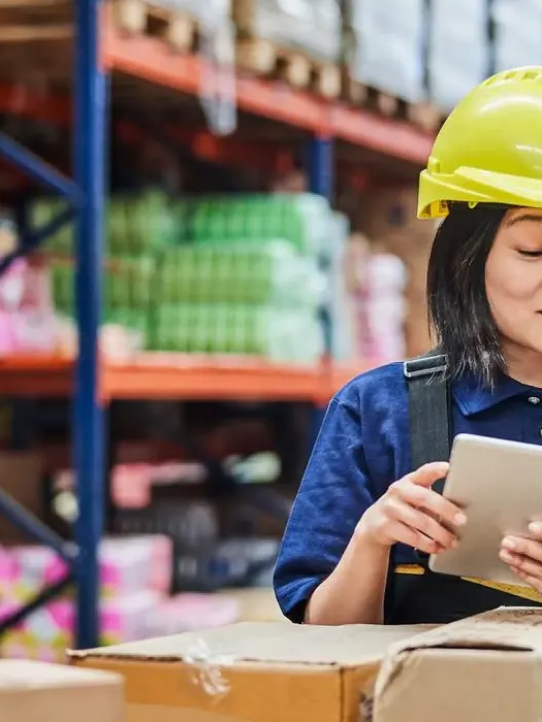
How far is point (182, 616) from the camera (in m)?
5.055
